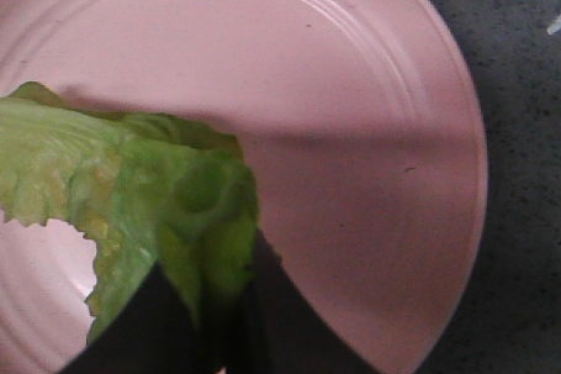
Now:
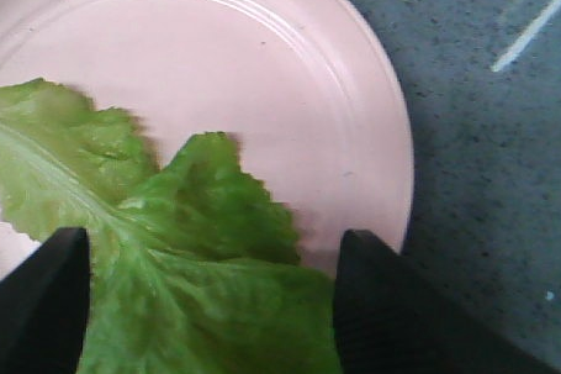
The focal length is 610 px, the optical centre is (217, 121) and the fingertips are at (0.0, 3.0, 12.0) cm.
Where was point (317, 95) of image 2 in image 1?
[371, 81]
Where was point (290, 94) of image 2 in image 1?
[338, 80]
